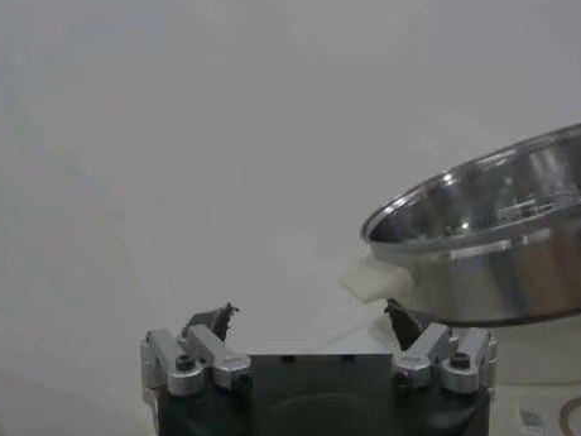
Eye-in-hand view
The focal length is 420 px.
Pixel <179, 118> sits 25 in from the camera.
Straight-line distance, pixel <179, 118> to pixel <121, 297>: 12 in.
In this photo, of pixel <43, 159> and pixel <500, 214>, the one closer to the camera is pixel <500, 214>.
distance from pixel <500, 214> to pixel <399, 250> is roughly 9 in
